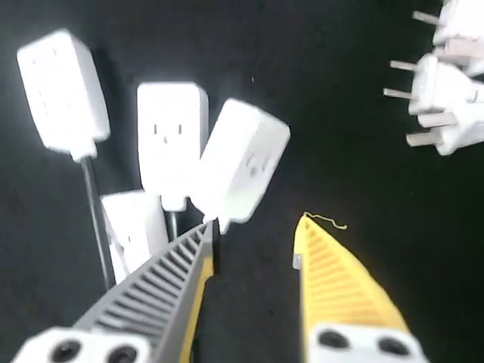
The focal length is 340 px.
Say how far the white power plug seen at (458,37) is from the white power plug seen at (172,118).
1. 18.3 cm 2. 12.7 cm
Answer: 2
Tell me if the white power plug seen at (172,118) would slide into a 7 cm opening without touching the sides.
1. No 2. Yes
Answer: 2
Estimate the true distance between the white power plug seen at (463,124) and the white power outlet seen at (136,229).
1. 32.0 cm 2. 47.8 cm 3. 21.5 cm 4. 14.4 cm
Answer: 4
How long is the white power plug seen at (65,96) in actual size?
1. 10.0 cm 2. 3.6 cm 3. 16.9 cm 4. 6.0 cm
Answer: 4
